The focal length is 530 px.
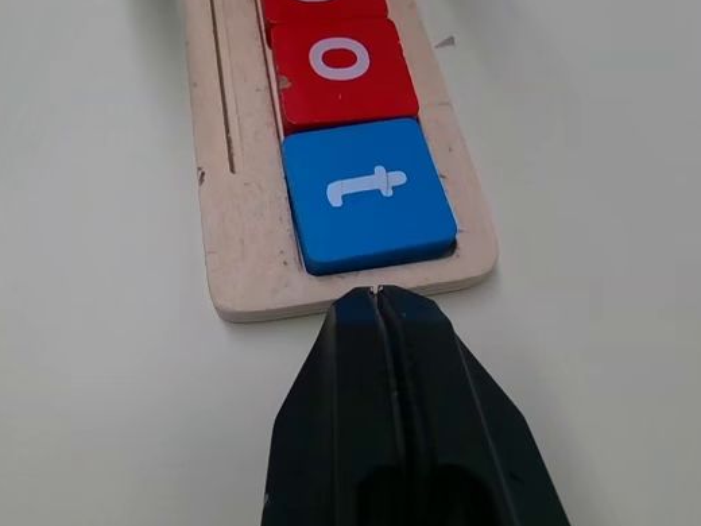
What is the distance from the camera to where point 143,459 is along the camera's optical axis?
0.10 meters

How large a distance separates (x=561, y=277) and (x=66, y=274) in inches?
4.21

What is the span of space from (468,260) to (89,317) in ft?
0.26

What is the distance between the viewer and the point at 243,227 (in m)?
0.11

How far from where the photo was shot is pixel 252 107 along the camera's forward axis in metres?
0.12

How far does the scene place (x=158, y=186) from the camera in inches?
4.63

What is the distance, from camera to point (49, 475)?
9.5 cm

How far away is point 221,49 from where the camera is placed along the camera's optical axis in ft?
0.42

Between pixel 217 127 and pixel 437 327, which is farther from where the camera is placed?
pixel 217 127

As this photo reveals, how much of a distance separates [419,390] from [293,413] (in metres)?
0.02

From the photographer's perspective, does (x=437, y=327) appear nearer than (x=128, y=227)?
Yes

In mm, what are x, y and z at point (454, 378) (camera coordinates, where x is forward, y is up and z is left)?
(71, -15, -14)

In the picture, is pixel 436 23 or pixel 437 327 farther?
pixel 436 23

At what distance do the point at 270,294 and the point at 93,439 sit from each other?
4.3 centimetres

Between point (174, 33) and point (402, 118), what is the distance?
2.60 inches

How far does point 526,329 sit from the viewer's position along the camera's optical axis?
0.376 ft

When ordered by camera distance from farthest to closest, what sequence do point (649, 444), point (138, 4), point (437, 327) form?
1. point (138, 4)
2. point (649, 444)
3. point (437, 327)

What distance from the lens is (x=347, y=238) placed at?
4.22 inches

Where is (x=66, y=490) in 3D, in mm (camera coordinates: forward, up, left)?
(95, -42, 52)

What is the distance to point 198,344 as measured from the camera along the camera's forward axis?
106 millimetres

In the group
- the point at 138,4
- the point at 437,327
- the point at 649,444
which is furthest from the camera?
the point at 138,4

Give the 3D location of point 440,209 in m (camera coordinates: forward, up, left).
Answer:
(0.112, 0.011, -0.019)

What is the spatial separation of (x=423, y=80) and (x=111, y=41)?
0.08m
